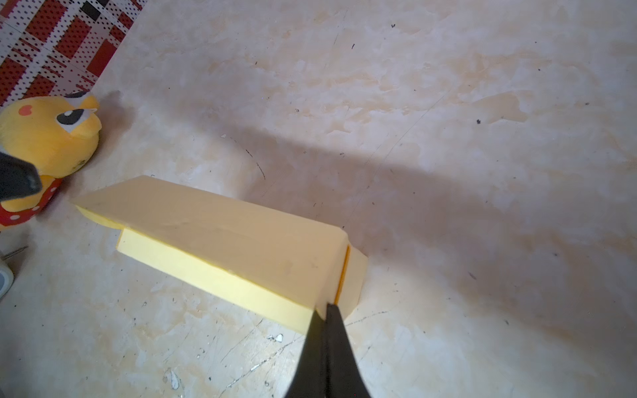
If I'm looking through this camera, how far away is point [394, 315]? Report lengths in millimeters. About 182 mm
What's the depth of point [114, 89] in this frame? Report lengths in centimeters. About 37.7 cm
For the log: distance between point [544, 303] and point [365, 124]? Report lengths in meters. About 0.195 m
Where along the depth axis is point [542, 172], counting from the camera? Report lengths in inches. About 7.1 in
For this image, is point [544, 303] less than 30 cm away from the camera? Yes
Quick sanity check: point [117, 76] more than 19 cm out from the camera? Yes
